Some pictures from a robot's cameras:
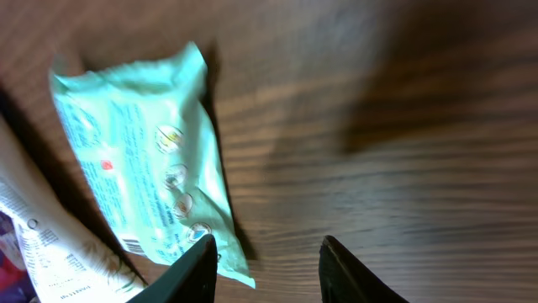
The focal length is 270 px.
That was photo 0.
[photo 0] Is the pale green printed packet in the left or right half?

Left.

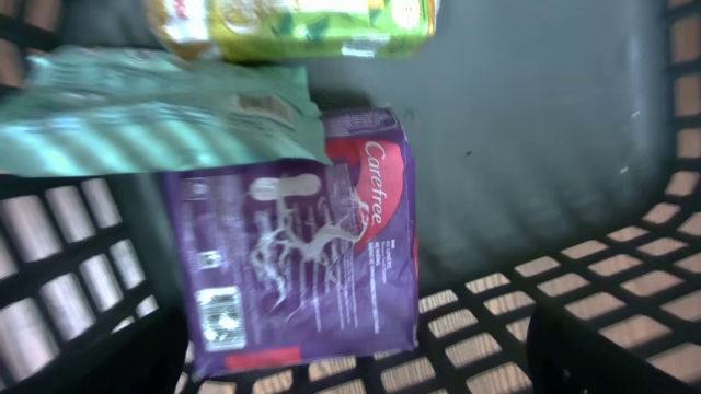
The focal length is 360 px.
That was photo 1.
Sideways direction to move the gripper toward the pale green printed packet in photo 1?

Left.

